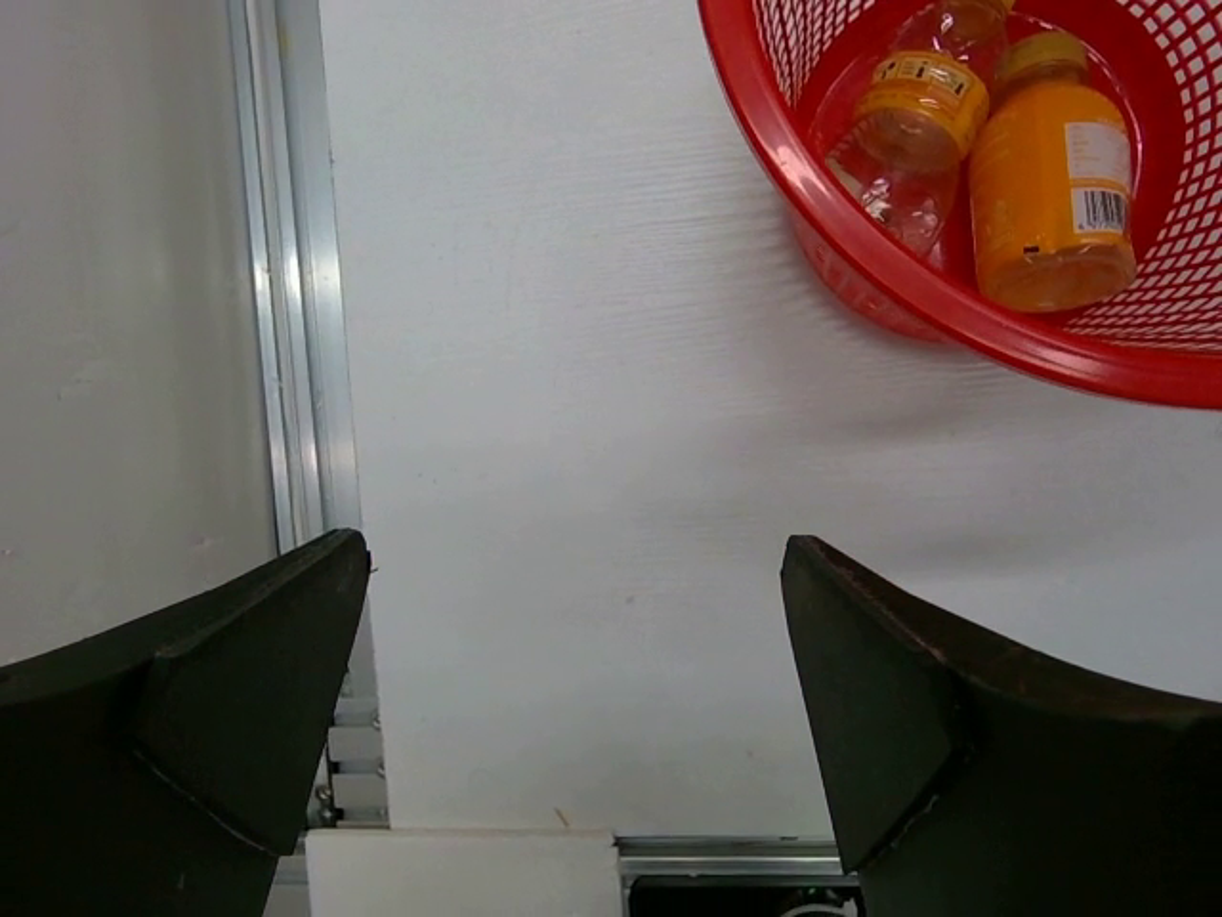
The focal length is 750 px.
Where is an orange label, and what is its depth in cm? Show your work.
Pixel: (913, 81)
Edge pixels: (873, 77), (987, 118)
Apparent size = √((987 − 873)² + (118 − 77)²) = 121 px
Physical size ≈ 5.3 cm
Distance = focal length × physical size ÷ apparent size = 750 × 5.3 ÷ 121 = 32.9 cm
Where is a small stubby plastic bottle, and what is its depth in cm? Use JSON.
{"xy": [1051, 176], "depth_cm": 30.7}
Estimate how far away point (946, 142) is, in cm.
32.8
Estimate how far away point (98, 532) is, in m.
0.356
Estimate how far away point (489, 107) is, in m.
0.413
